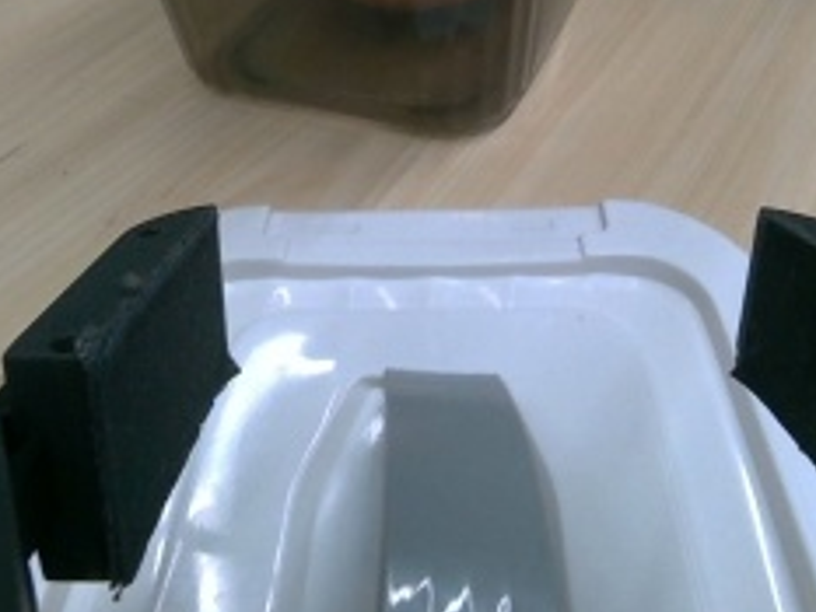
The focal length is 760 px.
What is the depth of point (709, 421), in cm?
16.3
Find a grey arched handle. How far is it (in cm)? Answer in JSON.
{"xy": [464, 480], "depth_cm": 12.0}
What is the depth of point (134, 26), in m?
0.323
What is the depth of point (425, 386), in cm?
14.5
